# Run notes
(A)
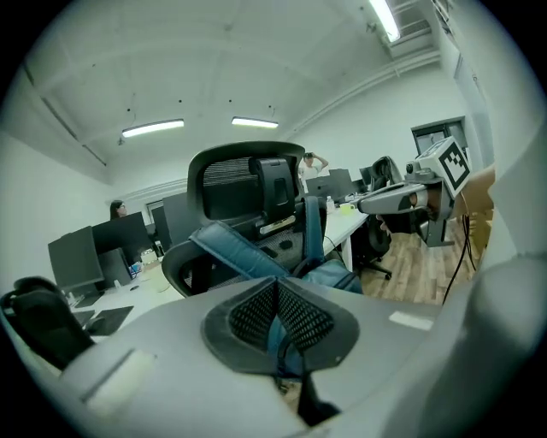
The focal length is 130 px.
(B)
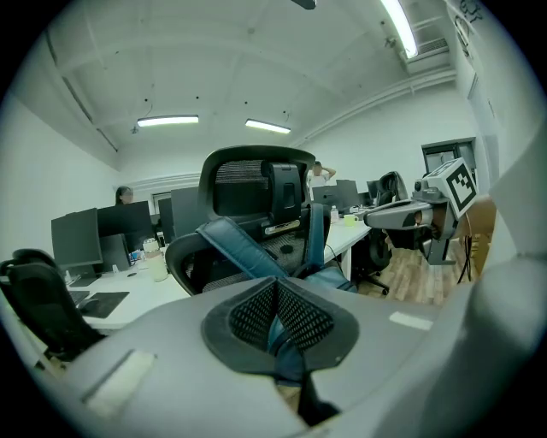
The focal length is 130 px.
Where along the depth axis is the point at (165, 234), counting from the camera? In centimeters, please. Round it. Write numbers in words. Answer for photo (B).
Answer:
Eighty-two centimetres
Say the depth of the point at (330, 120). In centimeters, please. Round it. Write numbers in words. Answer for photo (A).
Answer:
Two hundred forty centimetres
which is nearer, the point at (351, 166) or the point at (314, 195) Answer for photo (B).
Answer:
The point at (314, 195)
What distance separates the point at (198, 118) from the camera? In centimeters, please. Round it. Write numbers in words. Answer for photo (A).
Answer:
Two hundred seventeen centimetres
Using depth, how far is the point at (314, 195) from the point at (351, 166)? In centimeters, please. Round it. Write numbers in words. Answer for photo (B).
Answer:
One hundred sixty-two centimetres
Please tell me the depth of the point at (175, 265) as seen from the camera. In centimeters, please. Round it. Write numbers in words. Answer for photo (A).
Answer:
Twenty-one centimetres
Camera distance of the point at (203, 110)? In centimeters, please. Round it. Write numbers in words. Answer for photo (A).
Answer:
Two hundred four centimetres
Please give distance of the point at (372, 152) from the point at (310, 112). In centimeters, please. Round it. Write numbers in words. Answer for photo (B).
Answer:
One hundred seventy-eight centimetres
